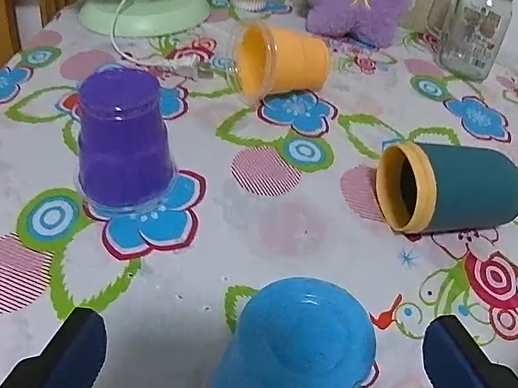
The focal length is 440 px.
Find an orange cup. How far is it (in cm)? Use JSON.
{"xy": [279, 60], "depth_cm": 36.6}
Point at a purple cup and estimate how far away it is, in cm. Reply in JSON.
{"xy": [124, 139], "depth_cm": 25.7}
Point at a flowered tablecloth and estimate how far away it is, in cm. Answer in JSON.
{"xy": [301, 224], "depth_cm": 30.4}
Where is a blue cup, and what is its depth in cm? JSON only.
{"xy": [293, 374], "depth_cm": 14.5}
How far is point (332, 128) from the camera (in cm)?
39.3
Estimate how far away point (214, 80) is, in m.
0.427
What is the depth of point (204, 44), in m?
0.486
